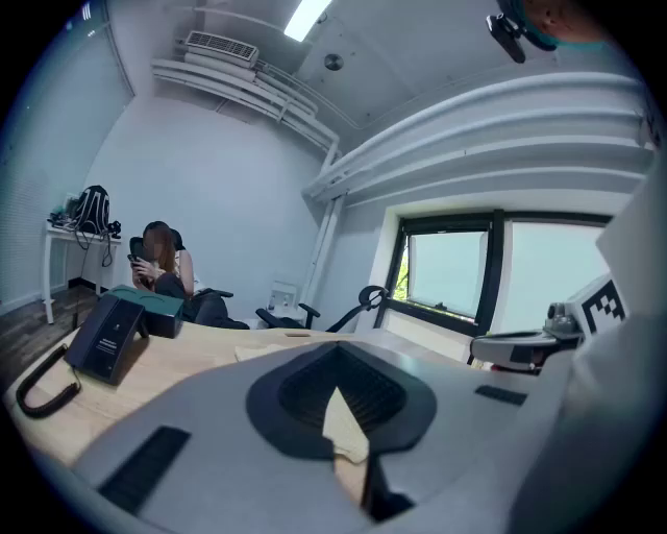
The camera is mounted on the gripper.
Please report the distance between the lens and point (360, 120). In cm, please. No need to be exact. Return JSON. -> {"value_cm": 163}
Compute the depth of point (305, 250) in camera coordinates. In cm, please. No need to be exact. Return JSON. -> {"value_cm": 216}
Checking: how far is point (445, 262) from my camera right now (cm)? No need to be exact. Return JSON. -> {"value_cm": 131}
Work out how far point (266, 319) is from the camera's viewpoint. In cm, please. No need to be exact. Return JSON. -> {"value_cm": 91}
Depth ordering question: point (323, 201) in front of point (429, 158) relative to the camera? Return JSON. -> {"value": false}
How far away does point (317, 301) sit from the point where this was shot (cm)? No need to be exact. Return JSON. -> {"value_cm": 191}
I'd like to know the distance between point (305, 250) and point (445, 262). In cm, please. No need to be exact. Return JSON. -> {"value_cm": 169}
